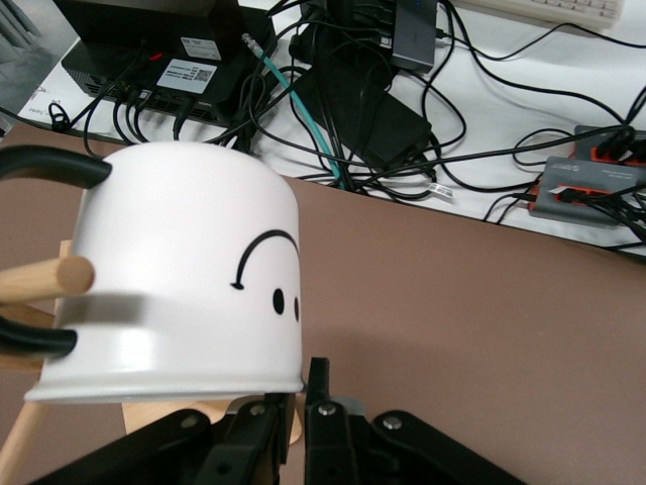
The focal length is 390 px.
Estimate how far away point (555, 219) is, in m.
0.45
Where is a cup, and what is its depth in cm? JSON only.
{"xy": [187, 229], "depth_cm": 12.7}
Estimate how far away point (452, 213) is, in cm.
47.1
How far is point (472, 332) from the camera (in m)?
0.40
